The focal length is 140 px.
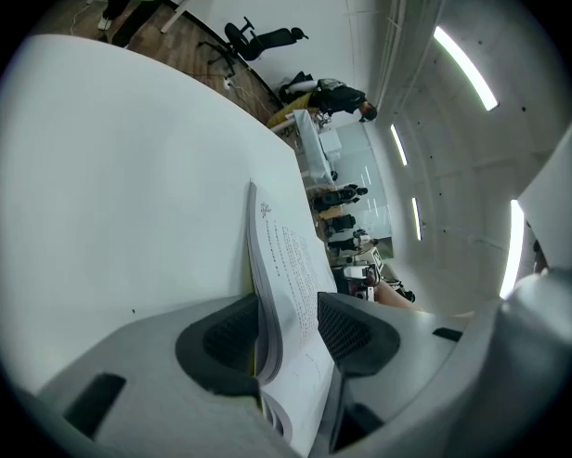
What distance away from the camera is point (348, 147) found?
4.288 m

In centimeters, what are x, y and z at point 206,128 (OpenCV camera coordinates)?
(-6.8, -8.6, 9.5)

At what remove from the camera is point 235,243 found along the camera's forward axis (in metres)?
0.111

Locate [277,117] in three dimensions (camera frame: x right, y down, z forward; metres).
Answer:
(-0.123, -1.556, 1.651)

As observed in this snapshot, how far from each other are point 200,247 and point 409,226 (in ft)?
19.065

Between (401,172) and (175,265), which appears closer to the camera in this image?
(175,265)

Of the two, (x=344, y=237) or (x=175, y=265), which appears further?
(x=344, y=237)

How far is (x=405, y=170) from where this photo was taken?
3.668 m

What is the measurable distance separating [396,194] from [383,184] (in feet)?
1.885

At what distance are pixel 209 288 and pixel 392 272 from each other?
5988 mm

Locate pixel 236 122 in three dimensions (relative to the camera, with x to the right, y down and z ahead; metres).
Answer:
(-0.058, -0.124, 0.134)

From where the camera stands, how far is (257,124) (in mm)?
181

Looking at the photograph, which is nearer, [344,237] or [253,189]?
[253,189]

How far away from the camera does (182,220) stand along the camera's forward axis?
7.3cm

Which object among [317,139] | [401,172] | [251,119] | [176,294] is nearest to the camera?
[176,294]

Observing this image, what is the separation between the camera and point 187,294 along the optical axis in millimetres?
67

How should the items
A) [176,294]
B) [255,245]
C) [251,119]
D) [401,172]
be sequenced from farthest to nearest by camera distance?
[401,172] → [251,119] → [255,245] → [176,294]

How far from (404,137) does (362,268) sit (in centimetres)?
553.3

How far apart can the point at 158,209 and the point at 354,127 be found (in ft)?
19.477

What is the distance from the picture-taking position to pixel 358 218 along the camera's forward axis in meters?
4.643

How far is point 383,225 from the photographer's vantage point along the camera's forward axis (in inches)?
171.58

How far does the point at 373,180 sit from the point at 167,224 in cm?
540.2

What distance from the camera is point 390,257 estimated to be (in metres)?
4.476
